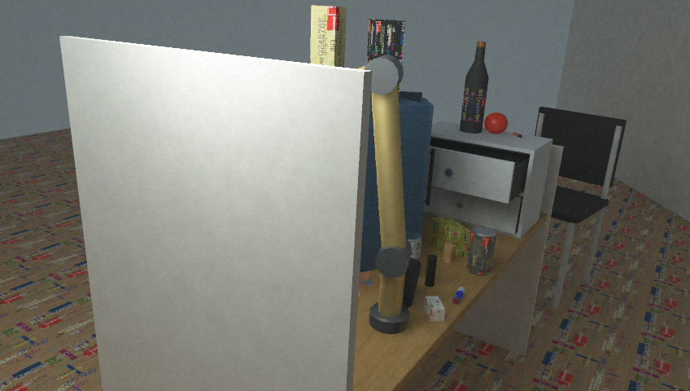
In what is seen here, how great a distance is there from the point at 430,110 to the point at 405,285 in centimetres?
45.6

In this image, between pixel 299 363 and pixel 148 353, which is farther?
pixel 148 353

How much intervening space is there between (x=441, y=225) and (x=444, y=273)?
17.6cm

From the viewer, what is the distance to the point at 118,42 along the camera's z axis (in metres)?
0.913

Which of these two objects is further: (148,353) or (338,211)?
(148,353)

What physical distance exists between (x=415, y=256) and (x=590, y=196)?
1.640m

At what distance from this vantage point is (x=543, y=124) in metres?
2.786

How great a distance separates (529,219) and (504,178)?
0.285 meters

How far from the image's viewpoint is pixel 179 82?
2.782 ft

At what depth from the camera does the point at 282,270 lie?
32.56 inches

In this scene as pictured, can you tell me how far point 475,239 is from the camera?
1.450 meters

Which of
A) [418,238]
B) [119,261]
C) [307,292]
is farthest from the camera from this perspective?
[418,238]

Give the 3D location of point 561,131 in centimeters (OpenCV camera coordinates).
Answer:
(109.8, -32.3, 273.0)

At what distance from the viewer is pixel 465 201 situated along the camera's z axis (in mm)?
1805

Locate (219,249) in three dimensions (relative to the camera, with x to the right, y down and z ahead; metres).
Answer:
(-0.209, 0.090, 0.897)

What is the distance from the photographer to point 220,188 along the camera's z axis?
858mm

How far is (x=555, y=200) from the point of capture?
8.469 ft

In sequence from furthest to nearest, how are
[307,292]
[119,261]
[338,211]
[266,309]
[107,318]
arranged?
[107,318] > [119,261] > [266,309] > [307,292] > [338,211]

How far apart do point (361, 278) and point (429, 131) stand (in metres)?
0.426

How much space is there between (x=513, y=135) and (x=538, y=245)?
1.493 feet

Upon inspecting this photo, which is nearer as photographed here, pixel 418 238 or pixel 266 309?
pixel 266 309

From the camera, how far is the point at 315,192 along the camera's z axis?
75.3cm

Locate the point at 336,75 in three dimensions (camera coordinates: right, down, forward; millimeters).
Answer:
(-11, -153, 686)
